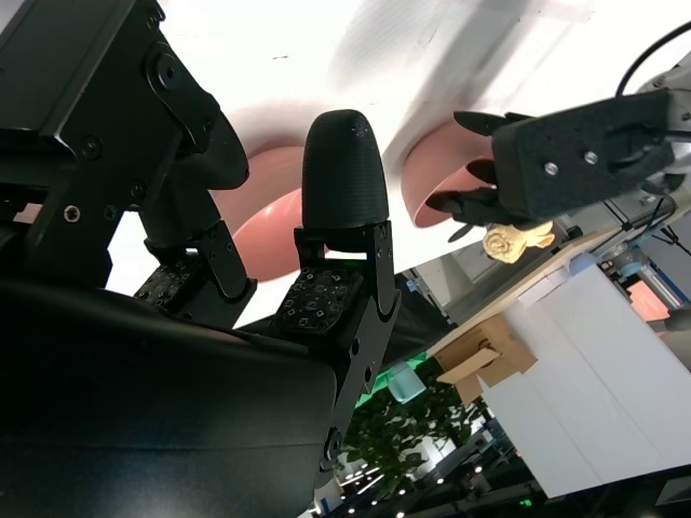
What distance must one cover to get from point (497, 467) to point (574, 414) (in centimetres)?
252.2

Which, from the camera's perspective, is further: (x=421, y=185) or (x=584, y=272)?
(x=584, y=272)

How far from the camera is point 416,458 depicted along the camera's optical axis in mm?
4161

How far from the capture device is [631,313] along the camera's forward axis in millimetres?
1928

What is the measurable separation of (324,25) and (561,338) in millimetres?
2277

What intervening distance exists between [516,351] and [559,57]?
2083 mm

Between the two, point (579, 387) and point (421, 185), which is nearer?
point (421, 185)

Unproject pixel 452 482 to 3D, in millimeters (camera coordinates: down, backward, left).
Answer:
(2328, -4445, -1100)

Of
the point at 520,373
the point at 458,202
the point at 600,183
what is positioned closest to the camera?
the point at 600,183

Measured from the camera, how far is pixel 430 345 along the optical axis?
1.263 m

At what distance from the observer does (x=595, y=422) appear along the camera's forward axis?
2088 mm

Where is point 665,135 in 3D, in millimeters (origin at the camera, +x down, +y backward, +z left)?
(-71, -238, -179)

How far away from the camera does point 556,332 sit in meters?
2.170

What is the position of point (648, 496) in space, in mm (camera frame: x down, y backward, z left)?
(2102, -3757, -2678)

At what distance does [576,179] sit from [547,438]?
246.0 centimetres

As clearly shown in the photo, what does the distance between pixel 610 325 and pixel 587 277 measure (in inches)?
9.54

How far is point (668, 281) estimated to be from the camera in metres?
2.157

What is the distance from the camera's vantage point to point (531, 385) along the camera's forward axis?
229.8cm

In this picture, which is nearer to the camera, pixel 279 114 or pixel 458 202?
pixel 279 114

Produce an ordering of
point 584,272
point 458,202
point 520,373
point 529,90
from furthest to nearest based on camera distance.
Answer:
point 520,373
point 584,272
point 529,90
point 458,202

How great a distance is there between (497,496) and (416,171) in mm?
4812

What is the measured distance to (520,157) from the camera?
22.9 centimetres

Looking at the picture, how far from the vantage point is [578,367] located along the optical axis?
211.2 centimetres
